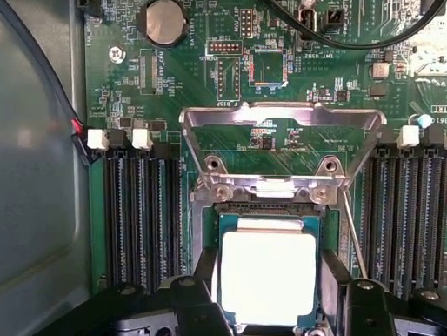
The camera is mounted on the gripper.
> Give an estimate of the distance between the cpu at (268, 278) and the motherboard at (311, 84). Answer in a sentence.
Measured point to point, the cpu at (268, 278) and the motherboard at (311, 84) are 9.1 centimeters apart.
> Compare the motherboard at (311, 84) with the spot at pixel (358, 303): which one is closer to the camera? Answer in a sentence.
Between the spot at pixel (358, 303) and the motherboard at (311, 84), the nearer to the camera turns out to be the spot at pixel (358, 303).
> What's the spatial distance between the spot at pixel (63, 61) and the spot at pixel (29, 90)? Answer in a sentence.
The distance separating the spot at pixel (63, 61) and the spot at pixel (29, 90) is roughly 3.0 centimeters.
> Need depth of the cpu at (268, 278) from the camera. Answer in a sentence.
Measured from the camera, the cpu at (268, 278) is 14.8 centimeters away.
